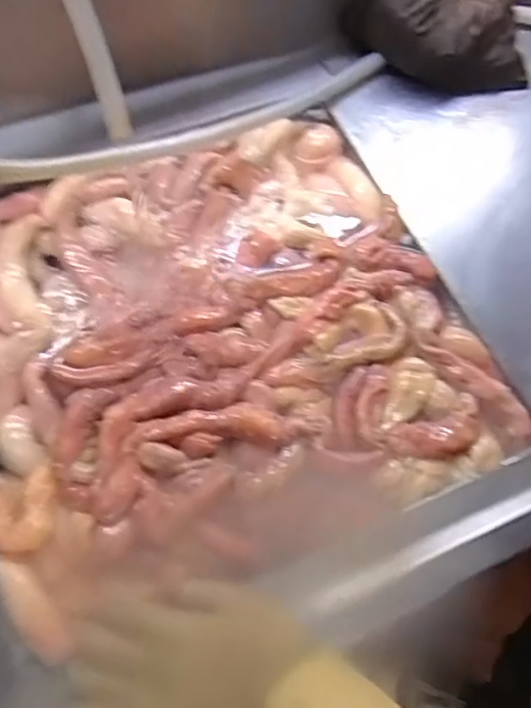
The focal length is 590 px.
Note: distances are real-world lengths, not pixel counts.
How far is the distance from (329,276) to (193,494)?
0.886 ft

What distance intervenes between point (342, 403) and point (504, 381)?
0.545ft

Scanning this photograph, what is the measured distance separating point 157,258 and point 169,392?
0.539 feet

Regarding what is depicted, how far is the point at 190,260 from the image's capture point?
25.29 inches

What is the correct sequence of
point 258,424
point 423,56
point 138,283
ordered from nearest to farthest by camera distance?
point 258,424 < point 138,283 < point 423,56

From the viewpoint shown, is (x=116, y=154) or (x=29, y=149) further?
(x=29, y=149)

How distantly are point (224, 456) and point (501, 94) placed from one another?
0.584 metres

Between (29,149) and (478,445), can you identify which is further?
(29,149)

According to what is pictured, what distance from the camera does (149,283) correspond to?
0.632 m

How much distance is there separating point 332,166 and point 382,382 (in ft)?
0.919

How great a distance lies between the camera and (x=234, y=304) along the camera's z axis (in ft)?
2.019

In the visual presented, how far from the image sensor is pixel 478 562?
50.5 centimetres

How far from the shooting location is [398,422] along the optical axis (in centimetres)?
57.1

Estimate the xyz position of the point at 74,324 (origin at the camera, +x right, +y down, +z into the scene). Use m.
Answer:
(-0.195, -0.029, 0.608)

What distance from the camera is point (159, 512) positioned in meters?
0.514

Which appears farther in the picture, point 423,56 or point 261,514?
point 423,56

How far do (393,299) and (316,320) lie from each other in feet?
0.287

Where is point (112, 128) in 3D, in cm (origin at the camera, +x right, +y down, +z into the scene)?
(-15.3, -22.5, 60.4)

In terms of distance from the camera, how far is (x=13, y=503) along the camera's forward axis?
522 mm

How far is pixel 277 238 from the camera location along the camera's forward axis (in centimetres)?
65.7

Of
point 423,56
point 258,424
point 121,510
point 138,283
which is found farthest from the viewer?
point 423,56

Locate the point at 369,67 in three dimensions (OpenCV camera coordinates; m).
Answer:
(0.131, -0.361, 0.768)

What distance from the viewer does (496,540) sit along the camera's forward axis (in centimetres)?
51.0
